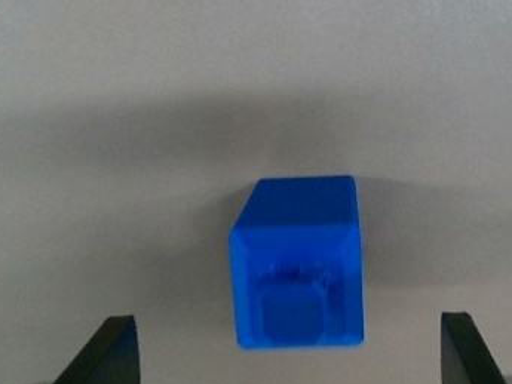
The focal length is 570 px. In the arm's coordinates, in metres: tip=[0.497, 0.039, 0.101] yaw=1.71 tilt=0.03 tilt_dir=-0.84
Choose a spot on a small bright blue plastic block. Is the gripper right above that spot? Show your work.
Small bright blue plastic block: at (296, 245)
Spot straight below the gripper: (305, 260)
Offset right in the picture ≈ -0.003 m
Offset up in the picture ≈ 0.006 m
Picture right, in the arm's axes = (cos(yaw), sin(yaw)) = (cos(1.71), sin(1.71)) = (-0.139, 0.990)
Picture up, in the arm's axes = (-sin(yaw), cos(yaw)) = (-0.990, -0.139)
Move = offset right × picture right + offset up × picture up = -0.003 × (-0.139, 0.990) + 0.006 × (-0.990, -0.139) = (-0.006, -0.004) m
New position = tip + move = (0.497, 0.039) + (-0.006, -0.004) = (0.491, 0.035) m
Length of the move = √((-0.006)² + (-0.004)²) = 0.007 m
Lined up (within 0.02 m)? 0.007 < 0.02, so yes
